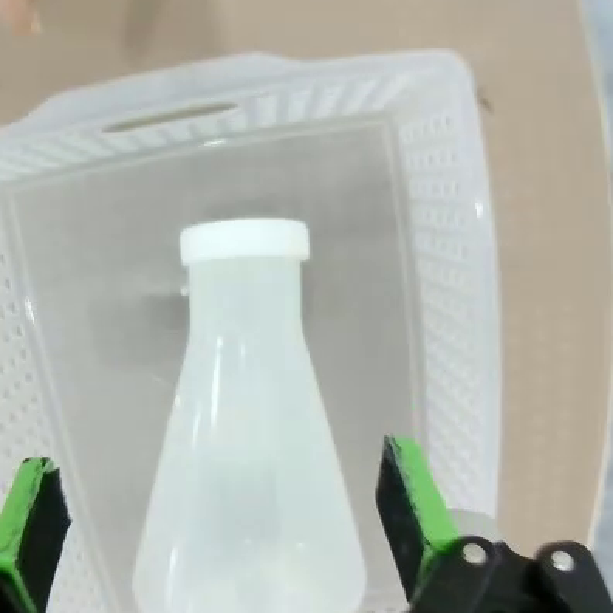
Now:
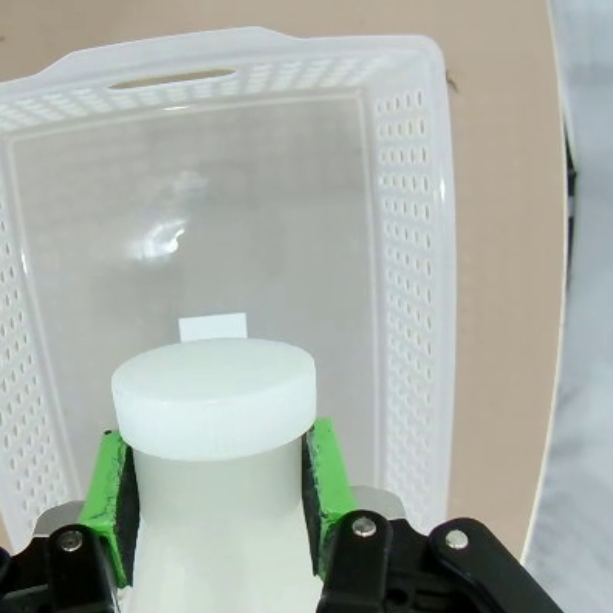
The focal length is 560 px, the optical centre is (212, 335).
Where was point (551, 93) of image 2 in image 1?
[593, 105]
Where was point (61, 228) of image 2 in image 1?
[68, 282]
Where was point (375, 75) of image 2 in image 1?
[397, 97]
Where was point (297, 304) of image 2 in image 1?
[327, 355]
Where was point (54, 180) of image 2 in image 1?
[59, 231]
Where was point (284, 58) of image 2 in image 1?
[289, 85]
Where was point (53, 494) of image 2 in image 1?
[72, 560]
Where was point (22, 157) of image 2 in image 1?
[24, 207]
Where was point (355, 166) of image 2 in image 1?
[383, 200]
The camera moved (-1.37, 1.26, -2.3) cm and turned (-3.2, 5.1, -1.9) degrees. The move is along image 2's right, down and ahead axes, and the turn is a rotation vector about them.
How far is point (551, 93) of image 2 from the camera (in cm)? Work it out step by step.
Same point in image 1: (593, 105)
Lens distortion: too large to triangulate
Depth ≈ 25.7 cm
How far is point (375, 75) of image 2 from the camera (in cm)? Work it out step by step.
Same point in image 1: (397, 97)
Lens distortion: too large to triangulate
Depth ≈ 22.5 cm
